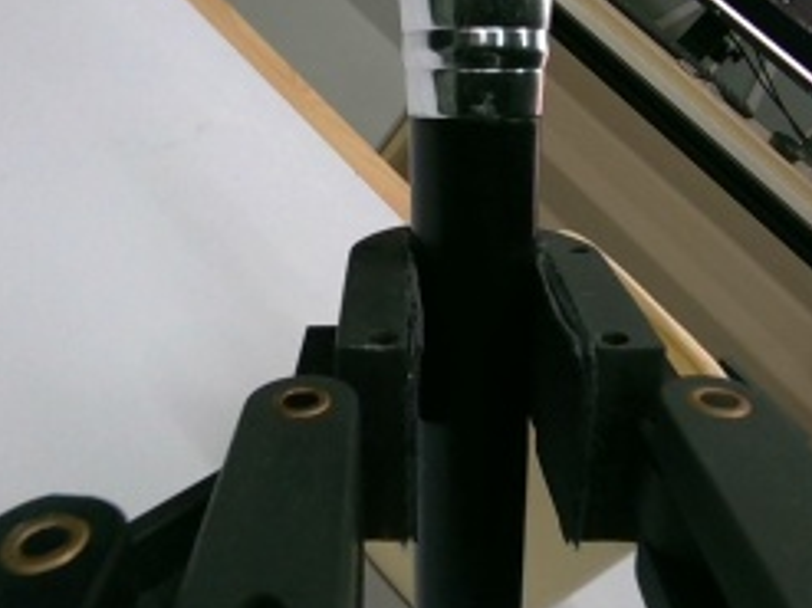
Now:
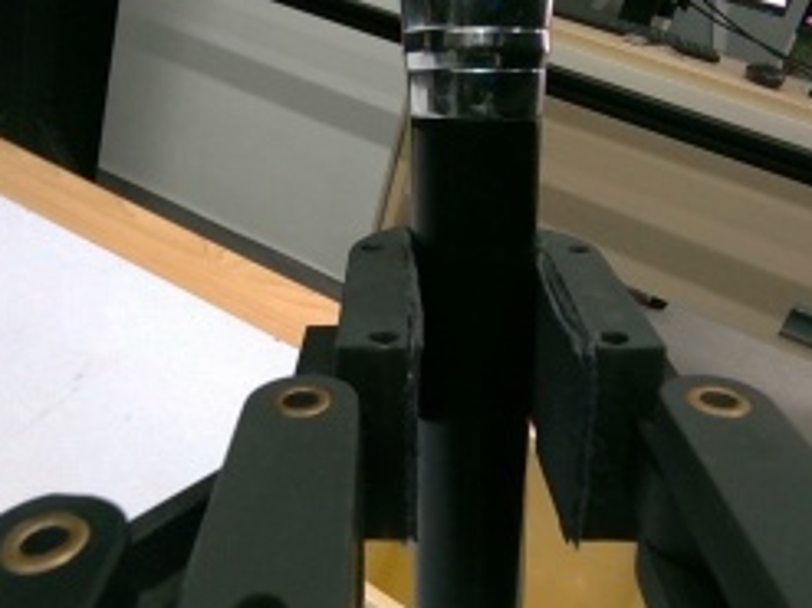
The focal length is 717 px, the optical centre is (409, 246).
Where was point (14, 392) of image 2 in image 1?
[145, 117]
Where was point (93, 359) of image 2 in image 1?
[208, 121]
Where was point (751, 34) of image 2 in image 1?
[785, 106]
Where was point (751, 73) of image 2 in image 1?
[775, 140]
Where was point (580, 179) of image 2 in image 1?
[587, 172]
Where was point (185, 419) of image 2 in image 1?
[278, 199]
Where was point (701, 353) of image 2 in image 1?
hidden
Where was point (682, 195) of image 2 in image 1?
[670, 222]
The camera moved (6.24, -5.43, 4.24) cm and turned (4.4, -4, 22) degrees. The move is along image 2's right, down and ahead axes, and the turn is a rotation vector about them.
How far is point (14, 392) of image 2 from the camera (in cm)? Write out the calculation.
Match in image 1: (145, 117)
Lens distortion: small
Without the rotation = (145, 117) rotated by (-4.4, 4, -22) degrees = (183, 270)
Disparity in x = 183 - 14 = 169 px
Pixels from centre = 183 - 409 = -226 px
Depth = (focal length × move right - pixels from centre × move ahead) / disparity = (717 × 6.24 - (-226) × 4.24) / 169 = (4474.08 - (-958.24)) / 169 = 5432.32 / 169 = 32.1 cm
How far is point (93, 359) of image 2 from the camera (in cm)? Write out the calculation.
Match in image 1: (208, 121)
Lens distortion: small
Without the rotation = (208, 121) rotated by (-4.4, 4, -22) degrees = (240, 250)
Disparity in x = 240 - 93 = 147 px
Pixels from centre = 240 - 409 = -169 px
Depth = (focal length × move right - pixels from centre × move ahead) / disparity = (717 × 6.24 - (-169) × 4.24) / 147 = (4474.08 - (-716.56)) / 147 = 5190.64 / 147 = 35.3 cm
